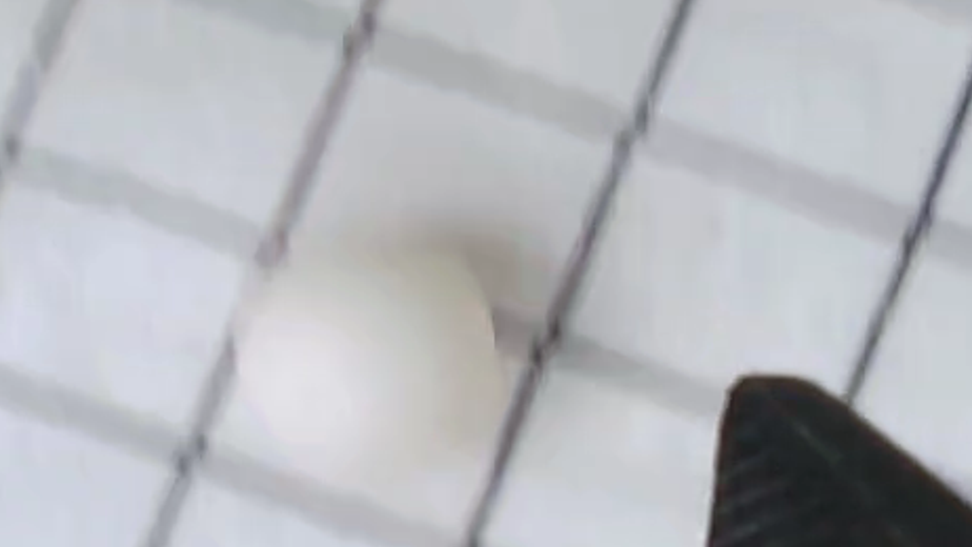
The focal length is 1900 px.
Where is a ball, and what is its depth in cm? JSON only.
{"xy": [373, 381], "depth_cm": 31.5}
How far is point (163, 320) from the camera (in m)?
0.319
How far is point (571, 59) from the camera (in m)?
0.317
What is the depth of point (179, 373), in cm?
31.8
